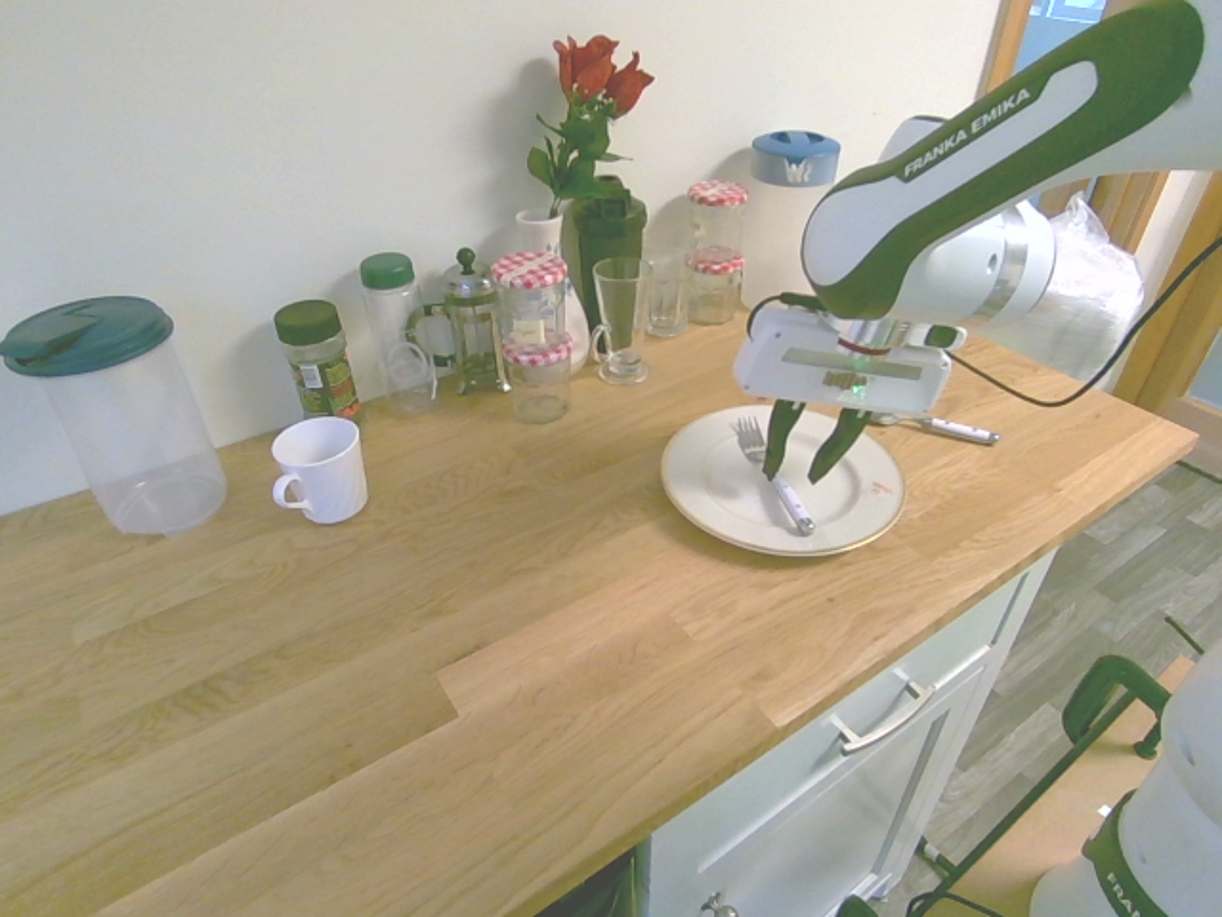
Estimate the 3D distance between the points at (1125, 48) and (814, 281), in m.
0.21
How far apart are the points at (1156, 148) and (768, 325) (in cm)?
31.6
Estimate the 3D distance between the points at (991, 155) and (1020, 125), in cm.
1.9
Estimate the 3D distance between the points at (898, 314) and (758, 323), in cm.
16.0
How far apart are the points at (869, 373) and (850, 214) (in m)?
0.23
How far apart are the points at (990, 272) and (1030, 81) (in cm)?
13.8
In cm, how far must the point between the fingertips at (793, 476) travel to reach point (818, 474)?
2.5
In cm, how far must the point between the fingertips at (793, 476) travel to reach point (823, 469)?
3.2
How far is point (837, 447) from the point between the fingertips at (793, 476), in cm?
5.5
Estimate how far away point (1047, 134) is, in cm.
37.6
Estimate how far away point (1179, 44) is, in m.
0.33
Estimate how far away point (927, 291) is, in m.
0.49
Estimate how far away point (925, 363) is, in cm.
67.6
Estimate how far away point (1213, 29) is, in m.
0.33
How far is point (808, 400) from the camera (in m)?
0.69
